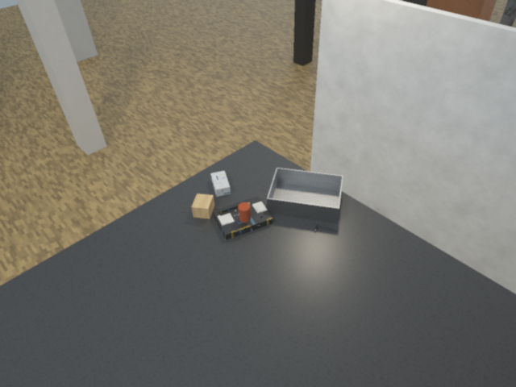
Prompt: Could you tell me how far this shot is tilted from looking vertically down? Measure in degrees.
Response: 47°.

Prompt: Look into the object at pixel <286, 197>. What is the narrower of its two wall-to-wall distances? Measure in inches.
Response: 4 in.

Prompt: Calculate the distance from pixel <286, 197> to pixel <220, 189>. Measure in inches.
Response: 6 in.

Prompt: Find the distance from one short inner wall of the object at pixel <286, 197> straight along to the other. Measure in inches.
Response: 6 in.

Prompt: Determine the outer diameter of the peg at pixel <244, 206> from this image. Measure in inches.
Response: 1 in.

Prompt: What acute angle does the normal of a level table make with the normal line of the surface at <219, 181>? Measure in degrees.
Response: 0°.

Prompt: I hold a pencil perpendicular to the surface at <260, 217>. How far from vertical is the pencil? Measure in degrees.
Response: 1°.

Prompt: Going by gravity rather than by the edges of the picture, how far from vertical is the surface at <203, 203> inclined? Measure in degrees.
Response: 89°.

